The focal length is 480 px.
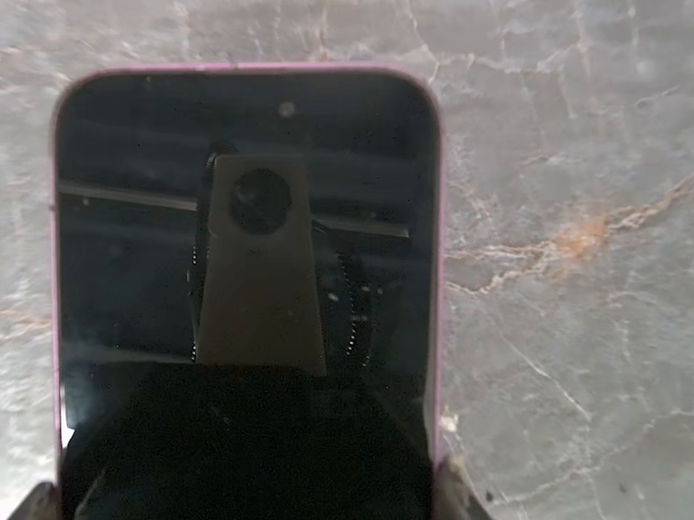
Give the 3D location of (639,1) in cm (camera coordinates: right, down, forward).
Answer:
(7.8, -6.8, 15.2)

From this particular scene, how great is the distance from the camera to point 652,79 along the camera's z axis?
153mm

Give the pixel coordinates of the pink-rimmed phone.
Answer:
(246, 237)

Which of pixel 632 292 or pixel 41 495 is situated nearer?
pixel 41 495

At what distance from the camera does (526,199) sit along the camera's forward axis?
0.146 m

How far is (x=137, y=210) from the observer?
79mm

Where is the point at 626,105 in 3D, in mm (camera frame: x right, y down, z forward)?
(74, -40, 152)

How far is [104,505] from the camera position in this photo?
0.259 feet

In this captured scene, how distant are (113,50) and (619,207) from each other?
146 millimetres

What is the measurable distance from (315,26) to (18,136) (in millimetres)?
89

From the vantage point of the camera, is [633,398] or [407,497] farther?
[633,398]

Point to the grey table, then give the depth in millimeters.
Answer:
[651,81], 153 millimeters

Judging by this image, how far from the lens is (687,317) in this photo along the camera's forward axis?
155mm

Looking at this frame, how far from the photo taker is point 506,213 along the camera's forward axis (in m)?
0.145

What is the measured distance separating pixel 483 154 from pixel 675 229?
5.5cm

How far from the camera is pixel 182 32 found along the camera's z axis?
12.8 centimetres

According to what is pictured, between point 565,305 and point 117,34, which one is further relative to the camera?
point 565,305

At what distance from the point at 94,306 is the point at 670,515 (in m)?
0.157

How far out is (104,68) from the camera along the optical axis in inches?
4.90
